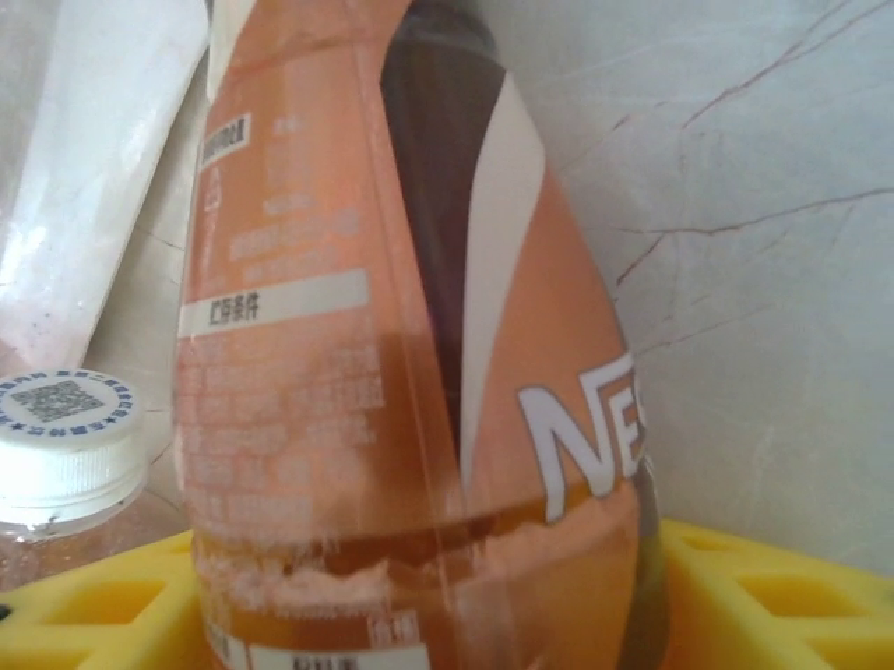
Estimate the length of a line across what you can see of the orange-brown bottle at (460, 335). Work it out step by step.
Physical span: about 5.3 cm
Edge pixels: (178, 335), (622, 335)
Span in pixels = 622 - 178 = 444 px
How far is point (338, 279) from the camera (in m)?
0.055
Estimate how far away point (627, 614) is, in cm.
5.8
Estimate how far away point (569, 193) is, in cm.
8.3
